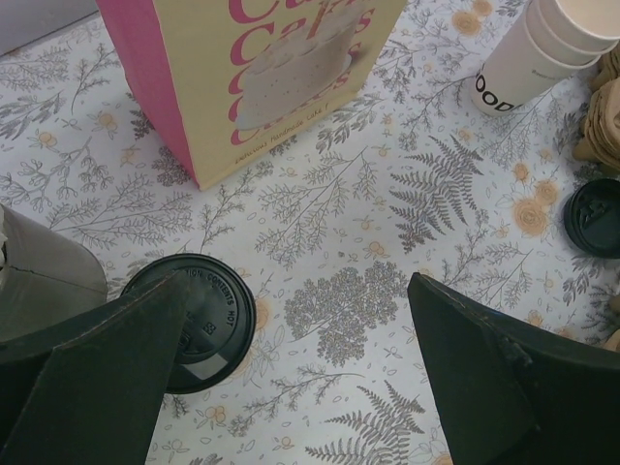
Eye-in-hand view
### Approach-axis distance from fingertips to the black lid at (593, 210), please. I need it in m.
For the fingertips to be even with the black lid at (593, 210), the arm must advance 0.221 m.

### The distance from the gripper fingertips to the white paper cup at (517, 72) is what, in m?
From the fingertips, the distance to the white paper cup at (517, 72) comes to 0.374 m.

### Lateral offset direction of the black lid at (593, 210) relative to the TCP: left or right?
The black lid at (593, 210) lies to the gripper's right.

